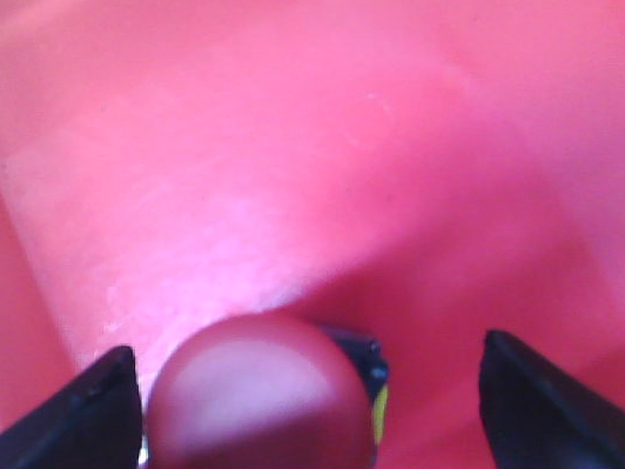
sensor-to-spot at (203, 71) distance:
18 cm
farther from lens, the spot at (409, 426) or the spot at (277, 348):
the spot at (409, 426)
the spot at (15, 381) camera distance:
16 cm
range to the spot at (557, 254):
16 cm
